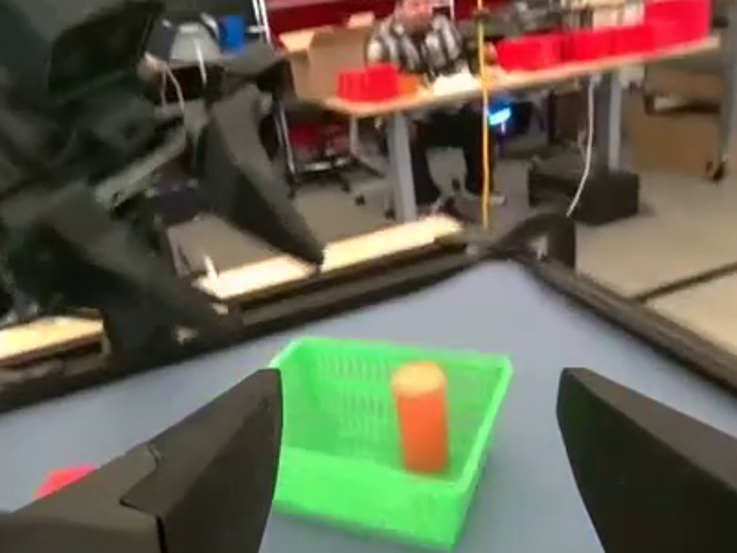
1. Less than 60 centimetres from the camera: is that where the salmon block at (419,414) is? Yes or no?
yes
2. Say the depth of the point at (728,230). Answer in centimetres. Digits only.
260.4
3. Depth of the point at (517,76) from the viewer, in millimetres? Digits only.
2522
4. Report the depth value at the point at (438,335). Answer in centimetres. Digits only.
49.7
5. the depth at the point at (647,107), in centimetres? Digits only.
348.6
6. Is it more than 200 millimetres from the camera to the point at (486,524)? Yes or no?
yes
